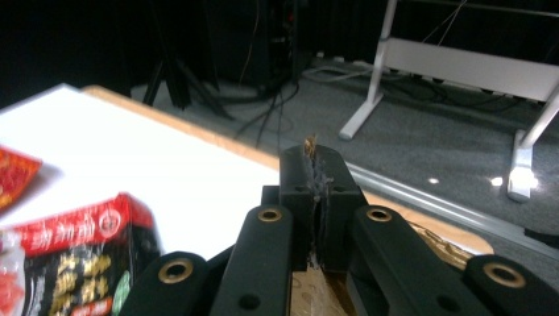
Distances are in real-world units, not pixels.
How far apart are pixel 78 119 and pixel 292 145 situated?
3.389 feet

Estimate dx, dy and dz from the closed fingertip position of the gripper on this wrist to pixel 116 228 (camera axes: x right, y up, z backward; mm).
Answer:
(-186, -68, -200)

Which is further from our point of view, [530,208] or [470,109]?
[470,109]

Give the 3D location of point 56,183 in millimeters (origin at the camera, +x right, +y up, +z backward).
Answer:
(-308, -35, -394)

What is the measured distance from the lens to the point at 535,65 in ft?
3.845

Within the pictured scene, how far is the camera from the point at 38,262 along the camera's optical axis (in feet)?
0.921

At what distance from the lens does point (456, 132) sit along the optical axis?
4.936ft

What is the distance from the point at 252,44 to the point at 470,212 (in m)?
1.263

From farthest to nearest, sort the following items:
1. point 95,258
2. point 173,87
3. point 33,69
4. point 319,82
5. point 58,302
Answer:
point 319,82 > point 173,87 > point 33,69 > point 95,258 > point 58,302

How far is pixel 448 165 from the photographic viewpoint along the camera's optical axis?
132.4 cm

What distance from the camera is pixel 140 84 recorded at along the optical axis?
1553mm

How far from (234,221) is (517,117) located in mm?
1899

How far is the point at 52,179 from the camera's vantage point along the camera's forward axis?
399 millimetres

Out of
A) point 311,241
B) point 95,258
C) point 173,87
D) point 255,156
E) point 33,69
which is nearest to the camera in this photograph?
point 311,241

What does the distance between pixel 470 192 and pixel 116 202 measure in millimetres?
1326

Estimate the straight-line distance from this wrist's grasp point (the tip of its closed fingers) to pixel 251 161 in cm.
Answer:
31.4

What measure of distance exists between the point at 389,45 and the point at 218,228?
1.442m

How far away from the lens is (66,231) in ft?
1.015

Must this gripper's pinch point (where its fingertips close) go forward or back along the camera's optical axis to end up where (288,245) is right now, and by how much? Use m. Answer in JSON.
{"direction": "back", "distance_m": 0.049}

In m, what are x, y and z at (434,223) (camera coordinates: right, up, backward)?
(0.190, -0.079, -0.347)

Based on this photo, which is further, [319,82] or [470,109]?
[319,82]

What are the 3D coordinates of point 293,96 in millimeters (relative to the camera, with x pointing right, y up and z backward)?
(95, 389, -1798)

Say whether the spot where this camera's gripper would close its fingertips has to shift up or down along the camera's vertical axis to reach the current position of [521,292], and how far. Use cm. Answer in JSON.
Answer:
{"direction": "down", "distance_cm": 1.7}

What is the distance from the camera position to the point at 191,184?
1.277 feet

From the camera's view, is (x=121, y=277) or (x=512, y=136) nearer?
(x=121, y=277)

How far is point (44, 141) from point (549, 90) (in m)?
1.721

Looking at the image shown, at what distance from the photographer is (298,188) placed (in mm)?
85
